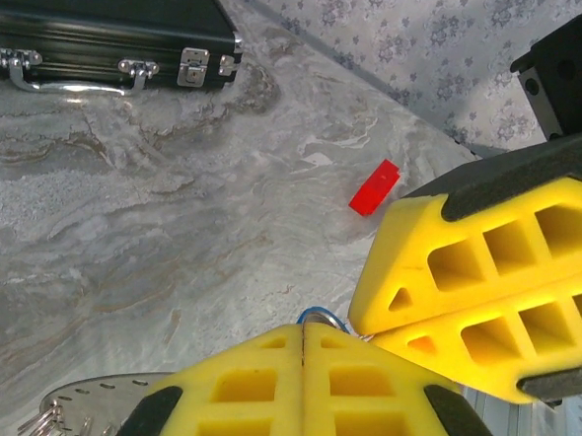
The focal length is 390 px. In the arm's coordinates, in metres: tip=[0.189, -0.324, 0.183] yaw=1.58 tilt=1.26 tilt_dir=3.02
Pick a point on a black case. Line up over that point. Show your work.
Black case: at (103, 23)
Where the gripper would land: below the picture
Gap right in the picture ≈ -0.143 m
Gap up in the picture ≈ 0.293 m
Picture right, in the arm's axes = (cos(yaw), sin(yaw)) = (cos(1.58), sin(1.58)) = (-0.009, 1.000)
Picture up, in the arm's axes = (-sin(yaw), cos(yaw)) = (-1.000, -0.009)
Move = gap right × picture right + gap up × picture up = -0.143 × (-0.009, 1.000) + 0.293 × (-1.000, -0.009) = (-0.292, -0.146) m
New position = tip + move = (0.189, -0.324) + (-0.292, -0.146) = (-0.103, -0.470) m
Distance to move = √((-0.292)² + (-0.146)²) = 0.326 m
Already lined up (within 0.02 m)? 0.326 ≥ 0.02, so no
